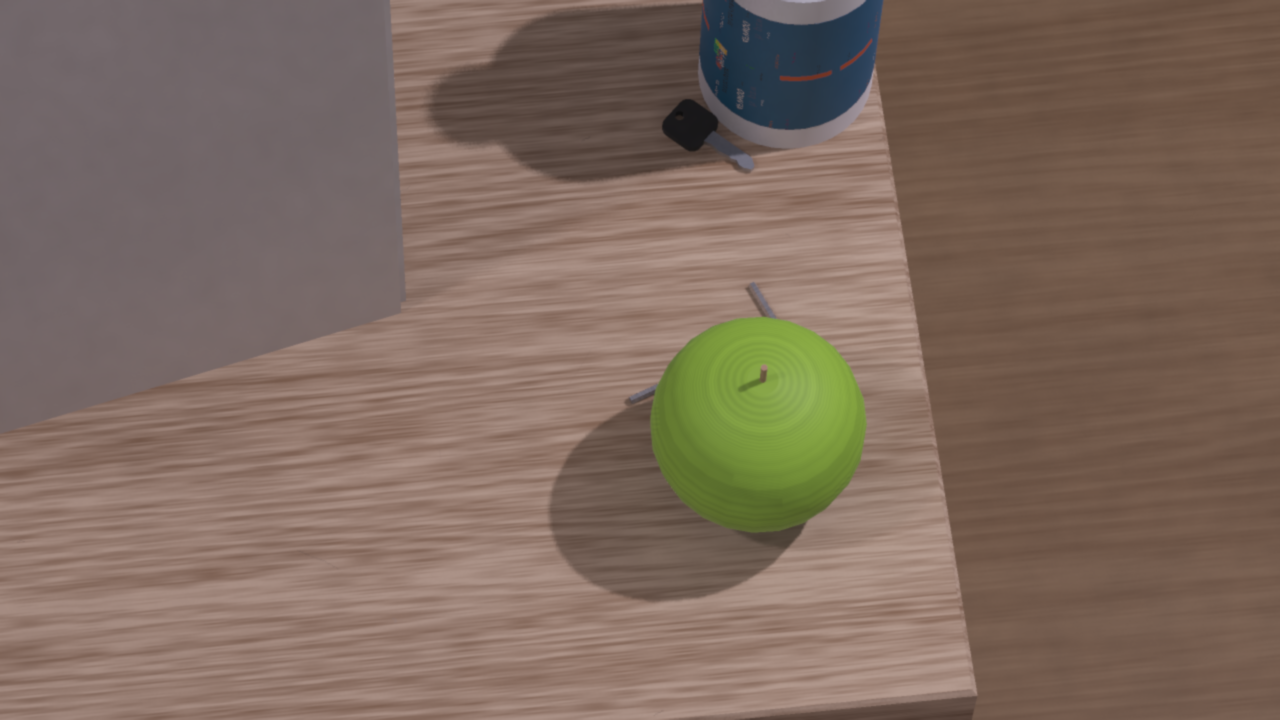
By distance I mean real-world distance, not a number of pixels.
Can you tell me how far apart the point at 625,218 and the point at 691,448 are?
0.144 meters

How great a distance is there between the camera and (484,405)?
168.8 cm

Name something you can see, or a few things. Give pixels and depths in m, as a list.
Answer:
- key [701, 133]: 1.740 m

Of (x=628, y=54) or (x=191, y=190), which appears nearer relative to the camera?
(x=191, y=190)

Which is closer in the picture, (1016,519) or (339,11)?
(339,11)

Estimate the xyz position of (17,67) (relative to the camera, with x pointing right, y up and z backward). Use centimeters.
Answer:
(-20.7, 9.7, -145.5)

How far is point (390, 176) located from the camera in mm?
1607

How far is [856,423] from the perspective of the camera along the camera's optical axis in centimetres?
162.7

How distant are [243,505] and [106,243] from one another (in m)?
0.138

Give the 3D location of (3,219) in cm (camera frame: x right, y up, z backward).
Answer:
(-22.3, 4.9, -153.8)

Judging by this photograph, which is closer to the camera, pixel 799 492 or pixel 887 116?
pixel 799 492

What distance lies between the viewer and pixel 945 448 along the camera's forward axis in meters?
2.506

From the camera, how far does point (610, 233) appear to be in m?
1.723

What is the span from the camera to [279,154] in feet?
5.136

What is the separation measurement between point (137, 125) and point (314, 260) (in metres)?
0.146

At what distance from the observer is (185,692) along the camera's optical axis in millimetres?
1631

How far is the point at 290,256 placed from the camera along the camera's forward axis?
163.4 centimetres

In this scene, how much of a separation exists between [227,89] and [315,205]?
103 mm
